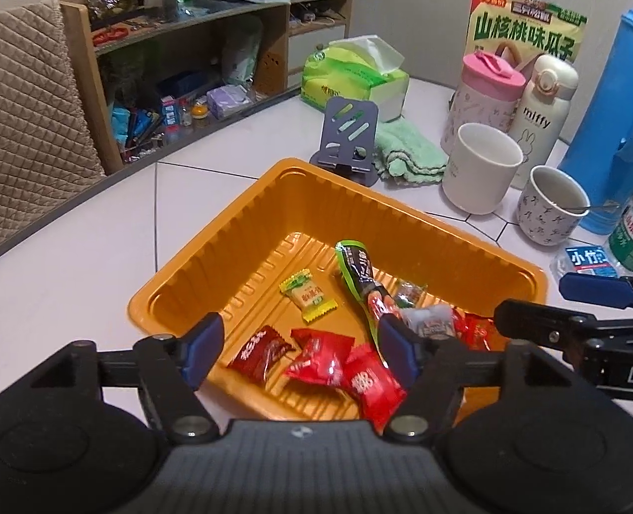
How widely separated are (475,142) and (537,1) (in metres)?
0.269

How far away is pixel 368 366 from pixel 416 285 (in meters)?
0.110

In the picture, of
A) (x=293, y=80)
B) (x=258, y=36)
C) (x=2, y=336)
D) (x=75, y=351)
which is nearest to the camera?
(x=75, y=351)

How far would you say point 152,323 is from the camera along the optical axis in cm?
22.6

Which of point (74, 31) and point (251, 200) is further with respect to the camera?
point (74, 31)

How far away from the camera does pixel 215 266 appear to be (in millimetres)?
290

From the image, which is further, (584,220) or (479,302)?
(584,220)

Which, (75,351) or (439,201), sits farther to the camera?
(439,201)

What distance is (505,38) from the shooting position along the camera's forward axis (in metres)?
0.434

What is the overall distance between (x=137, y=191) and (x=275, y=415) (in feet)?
1.062

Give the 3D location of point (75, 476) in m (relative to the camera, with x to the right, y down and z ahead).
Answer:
(-0.037, 0.036, 0.042)

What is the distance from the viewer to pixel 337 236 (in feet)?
1.179

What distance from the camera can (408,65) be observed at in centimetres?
109.9

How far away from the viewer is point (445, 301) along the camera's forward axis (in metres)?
0.337

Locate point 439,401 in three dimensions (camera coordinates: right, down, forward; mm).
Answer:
(26, 31, 71)

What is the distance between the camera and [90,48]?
576mm

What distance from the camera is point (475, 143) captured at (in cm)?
40.2

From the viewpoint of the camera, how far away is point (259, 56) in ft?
3.474

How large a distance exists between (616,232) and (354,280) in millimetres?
346

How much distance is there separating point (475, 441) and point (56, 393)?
83 millimetres

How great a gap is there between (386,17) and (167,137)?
0.810 metres

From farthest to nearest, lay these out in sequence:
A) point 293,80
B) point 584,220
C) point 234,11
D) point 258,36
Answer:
1. point 293,80
2. point 258,36
3. point 234,11
4. point 584,220

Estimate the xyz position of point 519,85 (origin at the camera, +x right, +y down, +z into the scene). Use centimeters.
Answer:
(26.1, -21.1, 38.2)
